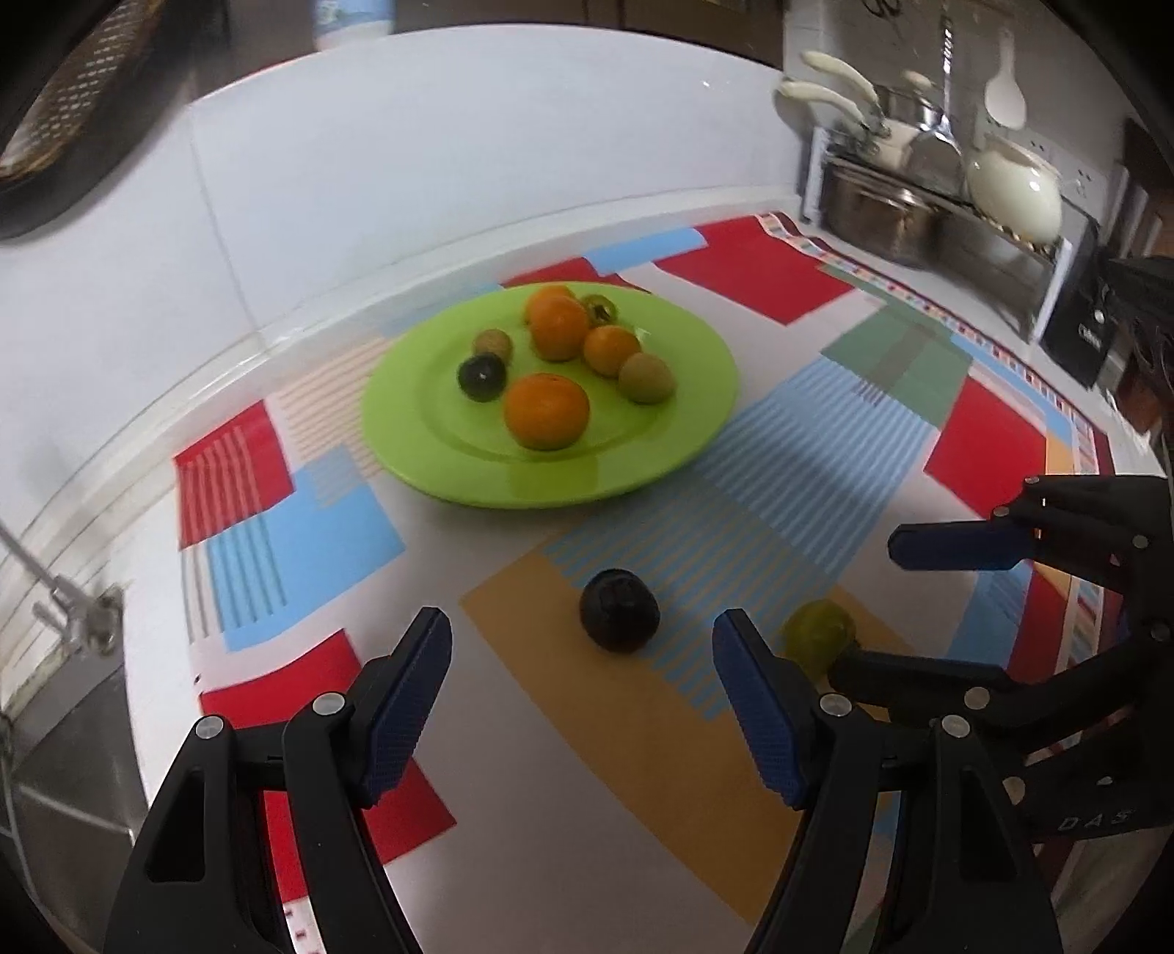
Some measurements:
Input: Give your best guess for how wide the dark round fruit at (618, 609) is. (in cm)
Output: 3.1
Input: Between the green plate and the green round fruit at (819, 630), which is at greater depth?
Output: green plate
